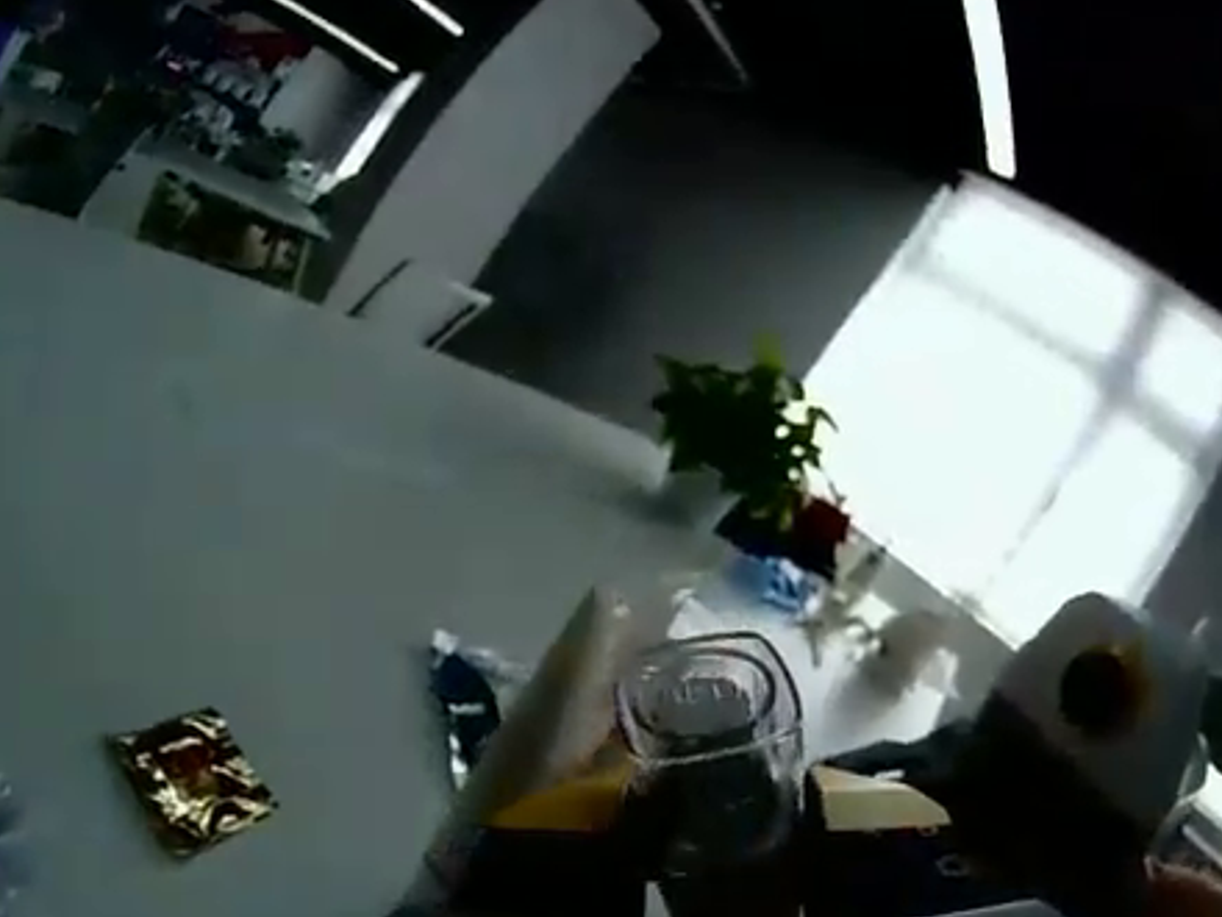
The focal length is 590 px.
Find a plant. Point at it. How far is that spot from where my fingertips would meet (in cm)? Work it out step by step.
Where the fingertips would meet: at (687, 749), depth ≈ 12.4 cm
Plant: at (748, 423), depth ≈ 106.7 cm
Forward = object depth − fingertip depth = 106.7 − 12.4 = 94.3 cm
Right of the fingertips ≈ 9.3 cm
Down from the fingertips ≈ -23.0 cm
Straight-line distance = √(forward² + right² + down²) = √(94.3² + 9.3² + (-23.0)²) = 97.5 cm
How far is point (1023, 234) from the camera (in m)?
2.143
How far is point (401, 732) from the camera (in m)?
0.279
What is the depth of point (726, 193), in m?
2.644
